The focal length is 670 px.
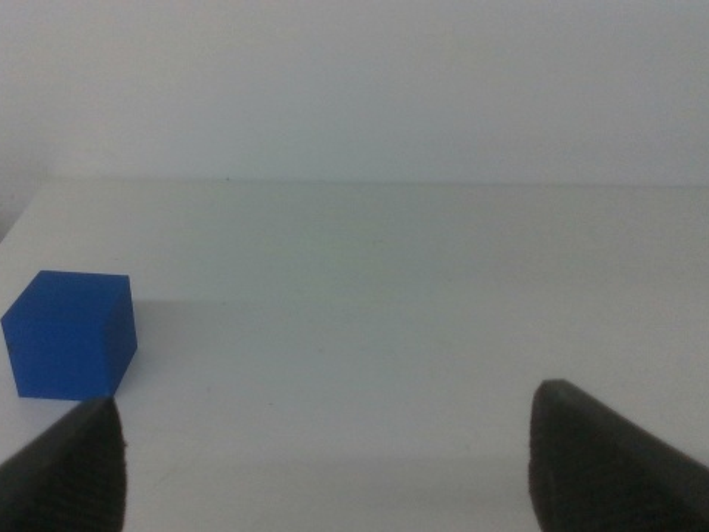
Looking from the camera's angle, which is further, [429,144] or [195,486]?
[429,144]

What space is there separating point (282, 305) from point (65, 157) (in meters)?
0.300

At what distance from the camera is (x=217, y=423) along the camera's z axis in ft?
1.139

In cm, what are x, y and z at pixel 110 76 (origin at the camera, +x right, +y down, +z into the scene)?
(-21.4, -16.6, 57.8)

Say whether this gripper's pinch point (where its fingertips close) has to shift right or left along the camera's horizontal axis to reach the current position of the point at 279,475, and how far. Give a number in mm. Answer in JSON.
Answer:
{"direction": "left", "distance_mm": 33}

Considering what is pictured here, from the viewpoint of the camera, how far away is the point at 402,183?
64.2 centimetres

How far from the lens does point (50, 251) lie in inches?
19.77

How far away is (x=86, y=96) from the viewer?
0.586m

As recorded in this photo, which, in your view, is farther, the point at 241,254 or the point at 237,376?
the point at 241,254

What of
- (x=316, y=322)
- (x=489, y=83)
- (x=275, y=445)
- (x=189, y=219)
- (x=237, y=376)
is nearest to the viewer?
(x=275, y=445)

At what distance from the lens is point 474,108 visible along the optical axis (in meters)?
0.609

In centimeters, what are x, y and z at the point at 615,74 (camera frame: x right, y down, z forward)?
(22.7, -16.7, 60.1)

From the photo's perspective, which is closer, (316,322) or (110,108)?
(316,322)

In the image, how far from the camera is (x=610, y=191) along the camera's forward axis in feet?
2.120

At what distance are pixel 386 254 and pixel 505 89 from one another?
20.2 centimetres

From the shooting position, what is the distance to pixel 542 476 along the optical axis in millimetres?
115

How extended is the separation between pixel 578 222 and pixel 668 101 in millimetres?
144

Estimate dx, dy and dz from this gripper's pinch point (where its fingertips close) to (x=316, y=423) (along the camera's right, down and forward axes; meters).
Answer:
(-0.017, 0.054, 0.232)

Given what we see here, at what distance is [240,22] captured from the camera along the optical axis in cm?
56.4

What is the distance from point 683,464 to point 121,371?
0.335m

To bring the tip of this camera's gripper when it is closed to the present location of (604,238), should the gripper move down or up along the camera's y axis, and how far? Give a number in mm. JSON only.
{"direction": "up", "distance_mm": 51}

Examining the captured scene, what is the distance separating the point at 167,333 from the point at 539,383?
0.227 metres

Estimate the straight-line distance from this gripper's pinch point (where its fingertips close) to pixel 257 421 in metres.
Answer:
0.242

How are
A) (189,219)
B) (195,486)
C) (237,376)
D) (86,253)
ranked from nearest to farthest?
1. (195,486)
2. (237,376)
3. (86,253)
4. (189,219)

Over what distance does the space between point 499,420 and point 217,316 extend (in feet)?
0.621

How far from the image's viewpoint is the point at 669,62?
599mm

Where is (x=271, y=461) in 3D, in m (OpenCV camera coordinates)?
(-0.041, 0.096, 0.325)
